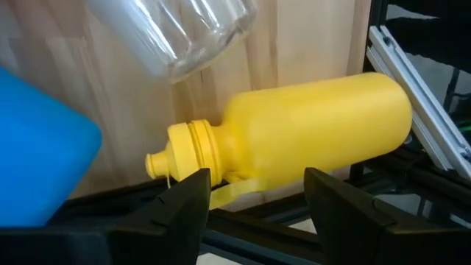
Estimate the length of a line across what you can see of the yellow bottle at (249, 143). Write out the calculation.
True span ≈ 19.3 cm
Endpoints: (150, 175), (405, 94)
Apparent span = √((405 − 150)² + (175 − 94)²) = 268 px
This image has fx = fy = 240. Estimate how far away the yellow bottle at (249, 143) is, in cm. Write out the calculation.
Depth = focal length × true span / apparent span = 240 × 19.3 / 268 = 17.3 cm
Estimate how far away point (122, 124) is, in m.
0.17
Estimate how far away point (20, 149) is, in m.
0.10
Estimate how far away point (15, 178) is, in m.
0.11
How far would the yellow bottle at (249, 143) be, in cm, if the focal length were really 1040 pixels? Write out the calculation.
Depth = focal length × true span / apparent span = 1040 × 19.3 / 268 = 74.9 cm
